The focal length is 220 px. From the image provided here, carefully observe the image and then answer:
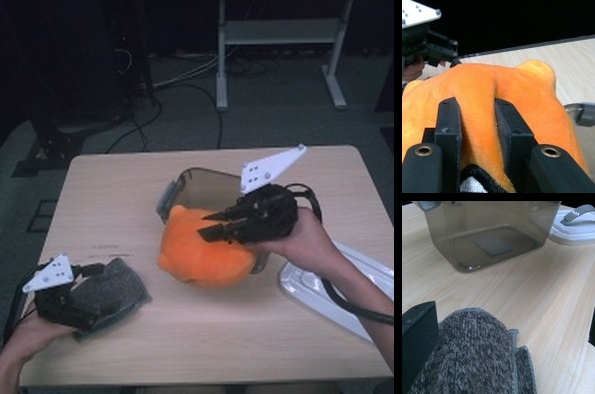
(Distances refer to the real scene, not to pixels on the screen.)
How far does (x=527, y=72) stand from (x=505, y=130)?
0.205ft

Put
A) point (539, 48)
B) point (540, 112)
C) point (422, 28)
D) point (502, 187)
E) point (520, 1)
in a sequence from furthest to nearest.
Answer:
1. point (520, 1)
2. point (539, 48)
3. point (422, 28)
4. point (540, 112)
5. point (502, 187)

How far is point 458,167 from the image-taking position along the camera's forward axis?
0.229ft

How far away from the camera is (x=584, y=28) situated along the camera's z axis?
1276 millimetres

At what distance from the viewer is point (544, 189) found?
0.061 metres

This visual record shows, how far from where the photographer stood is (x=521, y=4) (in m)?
0.989

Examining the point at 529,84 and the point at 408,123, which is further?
the point at 529,84

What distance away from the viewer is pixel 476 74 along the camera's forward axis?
0.109 metres

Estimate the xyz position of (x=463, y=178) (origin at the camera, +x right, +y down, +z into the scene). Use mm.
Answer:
(-12, 28, 74)

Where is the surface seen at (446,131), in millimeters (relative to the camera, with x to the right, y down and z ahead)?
(-17, 11, 70)

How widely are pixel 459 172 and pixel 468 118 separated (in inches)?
0.87

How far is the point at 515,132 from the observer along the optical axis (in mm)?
76

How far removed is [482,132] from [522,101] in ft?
0.093

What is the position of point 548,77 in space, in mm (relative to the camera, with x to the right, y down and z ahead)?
(27, -11, 135)

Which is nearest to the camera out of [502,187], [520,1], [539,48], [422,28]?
[502,187]

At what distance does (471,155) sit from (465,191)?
12mm

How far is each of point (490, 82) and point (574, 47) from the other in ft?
1.731

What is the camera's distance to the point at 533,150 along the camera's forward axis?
7.1cm

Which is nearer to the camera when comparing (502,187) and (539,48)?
(502,187)

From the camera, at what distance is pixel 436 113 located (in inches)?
3.52

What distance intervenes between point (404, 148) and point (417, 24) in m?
0.254

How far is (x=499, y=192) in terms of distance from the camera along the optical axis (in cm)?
7.0

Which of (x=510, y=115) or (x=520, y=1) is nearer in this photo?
(x=510, y=115)
